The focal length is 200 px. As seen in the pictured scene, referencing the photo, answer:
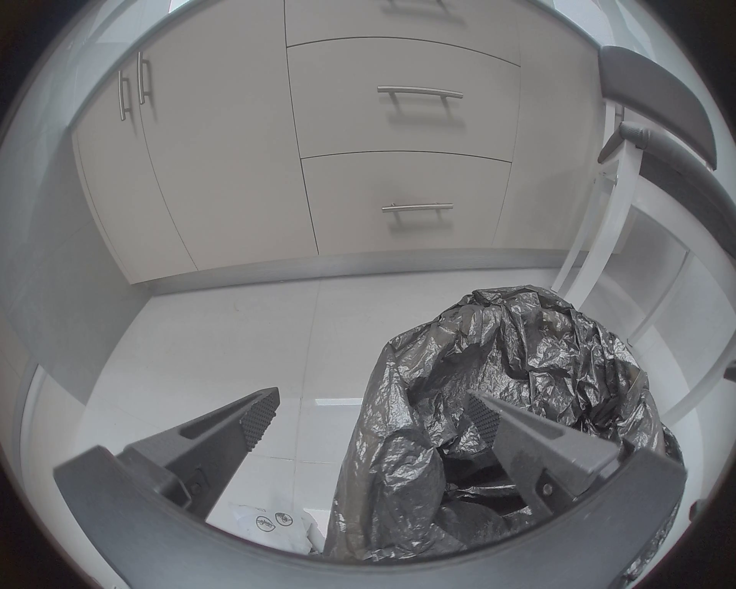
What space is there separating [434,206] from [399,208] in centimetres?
7.7

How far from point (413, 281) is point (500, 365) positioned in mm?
444

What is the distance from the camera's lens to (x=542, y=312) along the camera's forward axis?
12.4 centimetres

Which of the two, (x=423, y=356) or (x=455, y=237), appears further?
(x=455, y=237)

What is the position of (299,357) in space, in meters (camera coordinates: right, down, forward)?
(-0.139, 0.130, 0.386)

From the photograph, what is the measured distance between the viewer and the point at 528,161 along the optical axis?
320 mm

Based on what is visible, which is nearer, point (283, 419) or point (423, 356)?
point (423, 356)

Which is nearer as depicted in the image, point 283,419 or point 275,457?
point 275,457

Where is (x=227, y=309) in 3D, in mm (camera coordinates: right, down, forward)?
(-406, 43, 502)

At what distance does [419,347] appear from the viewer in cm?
11.0

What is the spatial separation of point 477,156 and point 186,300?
3.074ft

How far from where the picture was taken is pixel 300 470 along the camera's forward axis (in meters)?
0.229

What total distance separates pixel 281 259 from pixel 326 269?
5.33 inches

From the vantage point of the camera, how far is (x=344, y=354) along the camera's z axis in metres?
0.391

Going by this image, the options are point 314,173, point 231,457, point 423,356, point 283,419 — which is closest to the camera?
point 231,457

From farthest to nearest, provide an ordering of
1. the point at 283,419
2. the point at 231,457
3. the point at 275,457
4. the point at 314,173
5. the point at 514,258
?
the point at 514,258 → the point at 314,173 → the point at 283,419 → the point at 275,457 → the point at 231,457

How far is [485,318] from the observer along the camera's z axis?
12.5cm

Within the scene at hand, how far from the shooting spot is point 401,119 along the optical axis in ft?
0.935

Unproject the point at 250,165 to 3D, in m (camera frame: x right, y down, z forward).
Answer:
(-0.234, -0.258, 0.318)

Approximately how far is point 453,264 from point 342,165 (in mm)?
418

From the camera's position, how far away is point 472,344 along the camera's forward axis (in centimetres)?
11.5

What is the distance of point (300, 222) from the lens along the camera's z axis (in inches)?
16.21

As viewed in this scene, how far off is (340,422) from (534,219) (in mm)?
657
